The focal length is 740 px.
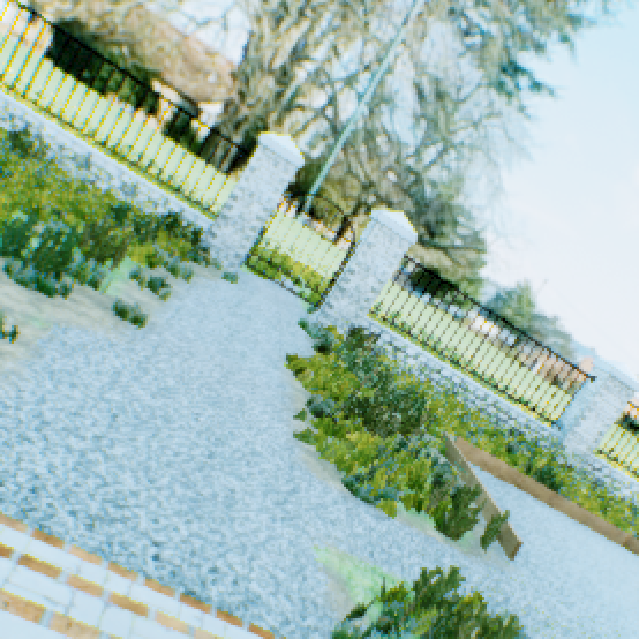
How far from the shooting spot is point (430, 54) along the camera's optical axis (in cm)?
6572

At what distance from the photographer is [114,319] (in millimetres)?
6983

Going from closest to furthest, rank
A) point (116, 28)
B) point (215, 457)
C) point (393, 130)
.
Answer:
point (215, 457), point (116, 28), point (393, 130)

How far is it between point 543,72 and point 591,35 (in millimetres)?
4714

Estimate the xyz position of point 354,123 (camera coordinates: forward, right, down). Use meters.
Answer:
(67.66, 3.48, -16.90)

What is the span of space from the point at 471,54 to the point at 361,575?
66261mm

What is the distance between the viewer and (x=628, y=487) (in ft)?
49.0

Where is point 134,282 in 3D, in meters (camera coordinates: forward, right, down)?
(8.83, -2.05, -0.36)

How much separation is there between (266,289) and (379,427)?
6.92 m

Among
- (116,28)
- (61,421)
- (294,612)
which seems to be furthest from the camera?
(116,28)

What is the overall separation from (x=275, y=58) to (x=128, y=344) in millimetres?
62930

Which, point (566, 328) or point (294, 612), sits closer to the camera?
point (294, 612)

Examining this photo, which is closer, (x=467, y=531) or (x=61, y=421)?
(x=61, y=421)

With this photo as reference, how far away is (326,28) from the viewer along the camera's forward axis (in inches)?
2564

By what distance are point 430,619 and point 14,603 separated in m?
3.05

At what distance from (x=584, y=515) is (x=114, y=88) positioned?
61.8m

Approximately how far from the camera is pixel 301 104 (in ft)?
219

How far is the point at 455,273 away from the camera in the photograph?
70.0 meters

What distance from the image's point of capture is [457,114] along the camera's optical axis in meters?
66.9

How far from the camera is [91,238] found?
8734 millimetres

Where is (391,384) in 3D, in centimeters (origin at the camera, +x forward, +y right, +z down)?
(969, 99, 89)

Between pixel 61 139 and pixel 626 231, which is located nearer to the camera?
pixel 61 139

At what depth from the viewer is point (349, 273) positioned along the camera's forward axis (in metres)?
13.6
